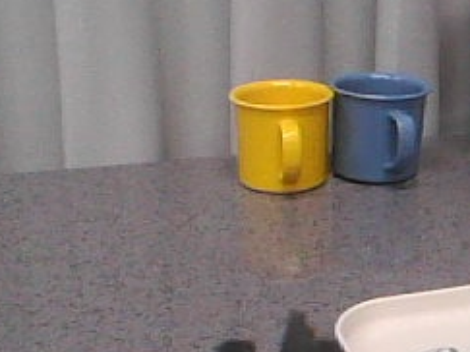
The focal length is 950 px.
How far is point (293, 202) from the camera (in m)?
0.680
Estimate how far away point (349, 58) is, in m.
0.795
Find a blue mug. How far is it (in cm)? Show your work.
Pixel: (380, 107)
Edge pixels: (335, 127), (422, 127)
Span in the image = 422 - 335 = 87 px
True span ≈ 6.7 cm
Depth = focal length * true span / span in the image = 950 * 6.7 / 87 = 73.2 cm
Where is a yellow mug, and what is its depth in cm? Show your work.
Pixel: (279, 113)
Edge pixels: (238, 136), (327, 136)
Span in the image = 327 - 238 = 89 px
True span ≈ 6.5 cm
Depth = focal length * true span / span in the image = 950 * 6.5 / 89 = 69.4 cm
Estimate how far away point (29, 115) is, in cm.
74.9
